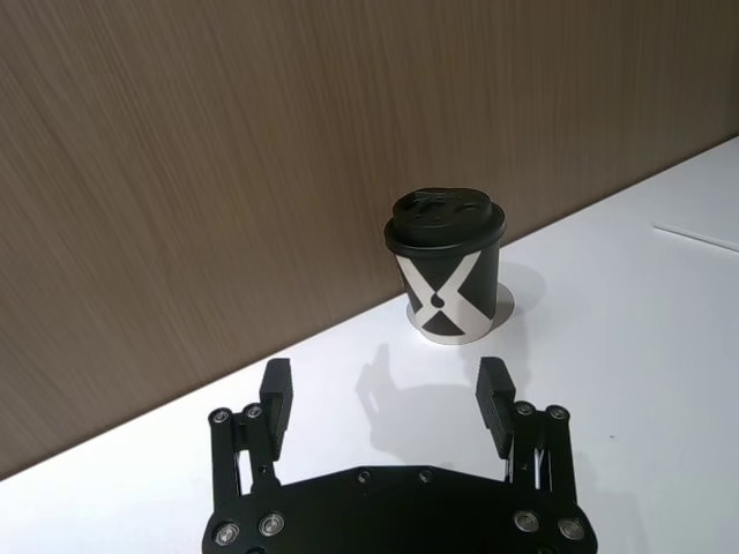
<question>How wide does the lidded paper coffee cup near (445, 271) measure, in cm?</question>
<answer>Roughly 7.4 cm</answer>
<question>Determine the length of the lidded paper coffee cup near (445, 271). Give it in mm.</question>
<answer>Roughly 121 mm</answer>
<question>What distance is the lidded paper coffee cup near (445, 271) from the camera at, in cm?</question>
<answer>Roughly 31.4 cm</answer>
